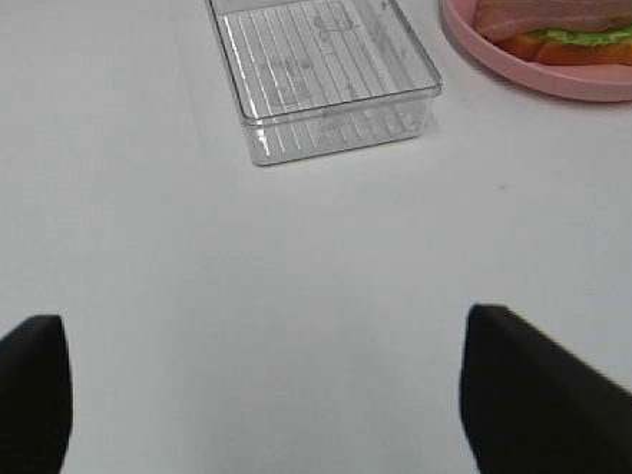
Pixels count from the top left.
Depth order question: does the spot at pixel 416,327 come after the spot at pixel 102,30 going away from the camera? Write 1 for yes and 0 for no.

0

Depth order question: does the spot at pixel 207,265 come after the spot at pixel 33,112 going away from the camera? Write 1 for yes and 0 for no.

0

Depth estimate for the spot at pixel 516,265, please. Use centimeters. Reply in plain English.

43.5 cm, roughly.

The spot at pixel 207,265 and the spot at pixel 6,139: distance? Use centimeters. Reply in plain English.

~18.3 cm

